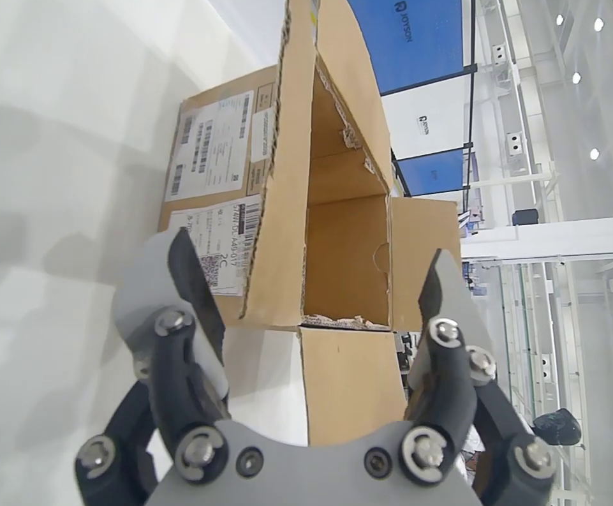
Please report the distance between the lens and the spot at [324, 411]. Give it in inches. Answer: It's roughly 8.5 inches from the lens.
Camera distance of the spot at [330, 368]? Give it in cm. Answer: Looks like 23.4 centimeters.
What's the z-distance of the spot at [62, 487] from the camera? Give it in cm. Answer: Maybe 21.0 centimeters.
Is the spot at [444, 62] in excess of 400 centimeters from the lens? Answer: no
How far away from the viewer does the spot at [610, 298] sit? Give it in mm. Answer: I'd say 4990 millimeters.
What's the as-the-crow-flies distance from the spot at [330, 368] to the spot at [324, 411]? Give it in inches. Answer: Estimated: 1.2 inches.
